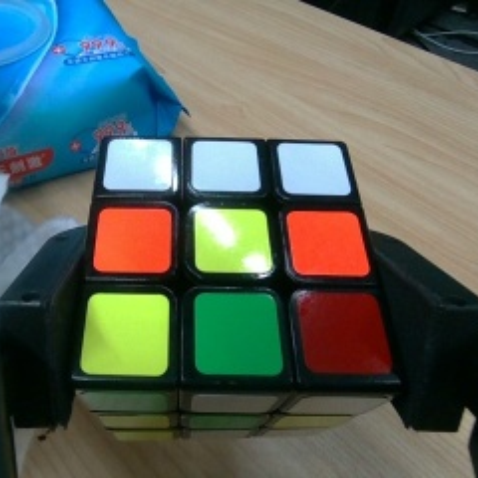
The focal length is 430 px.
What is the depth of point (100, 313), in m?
0.068
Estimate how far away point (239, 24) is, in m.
0.406
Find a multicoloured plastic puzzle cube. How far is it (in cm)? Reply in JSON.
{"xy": [230, 271], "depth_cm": 7.2}
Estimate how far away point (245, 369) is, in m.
0.064
